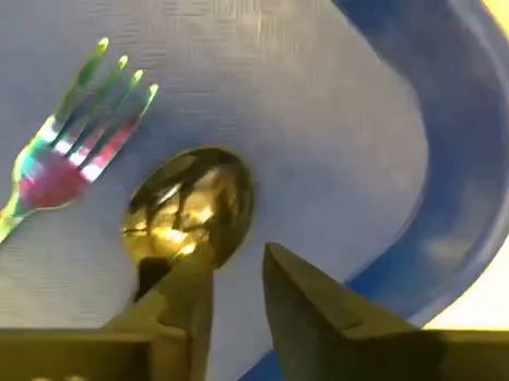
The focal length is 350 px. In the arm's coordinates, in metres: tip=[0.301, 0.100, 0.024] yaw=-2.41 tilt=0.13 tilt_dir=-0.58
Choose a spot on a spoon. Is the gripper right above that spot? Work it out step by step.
Spoon: pixel (185, 207)
Going straight down, the gripper lands at: (233, 234)
Gap right in the image: about -0.018 m
Gap up in the image: about 0.011 m
Image right, in the arm's axes = (cos(yaw), sin(yaw)) = (cos(-2.41), sin(-2.41)) = (-0.744, -0.668)
Image up, in the arm's axes = (-sin(yaw), cos(yaw)) = (0.668, -0.744)
Move = gap right * image right + gap up * image up = -0.018 * (-0.744, -0.668) + 0.011 * (0.668, -0.744) = (0.021, 0.004) m
Goal = tip + move = (0.301, 0.100) + (0.021, 0.004) = (0.322, 0.104) m
Length of the move = sqrt(0.021^2 + 0.004^2) = 0.021 m
Lined up (within 0.02 m)? 0.021 >= 0.02, so no
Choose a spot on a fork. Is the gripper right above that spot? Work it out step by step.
Fork: pixel (70, 142)
Going straight down, the gripper lands at: (233, 234)
Gap right in the image: about -0.062 m
Gap up in the image: about 0.033 m
Image right, in the arm's axes = (cos(yaw), sin(yaw)) = (cos(-2.41), sin(-2.41)) = (-0.744, -0.668)
Image up, in the arm's axes = (-sin(yaw), cos(yaw)) = (0.668, -0.744)
Move = gap right * image right + gap up * image up = -0.062 * (-0.744, -0.668) + 0.033 * (0.668, -0.744) = (0.068, 0.017) m
Goal = tip + move = (0.301, 0.100) + (0.068, 0.017) = (0.369, 0.117) m
Length of the move = sqrt(0.068^2 + 0.017^2) = 0.070 m
Lined up (within 0.02 m)? 0.070 >= 0.02, so no
